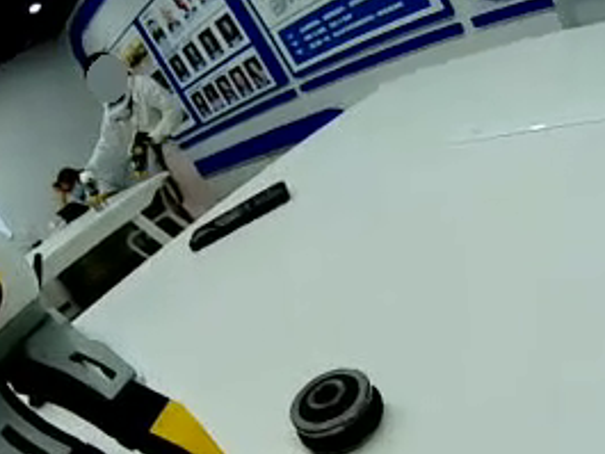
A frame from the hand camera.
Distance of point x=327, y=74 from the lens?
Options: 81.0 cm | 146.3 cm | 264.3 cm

264.3 cm

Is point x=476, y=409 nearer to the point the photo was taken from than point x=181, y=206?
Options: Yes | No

Yes

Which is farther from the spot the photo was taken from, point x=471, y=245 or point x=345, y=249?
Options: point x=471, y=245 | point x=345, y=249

point x=345, y=249

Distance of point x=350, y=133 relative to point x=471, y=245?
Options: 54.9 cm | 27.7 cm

54.9 cm

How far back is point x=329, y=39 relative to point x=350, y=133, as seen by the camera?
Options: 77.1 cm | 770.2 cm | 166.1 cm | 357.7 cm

166.1 cm

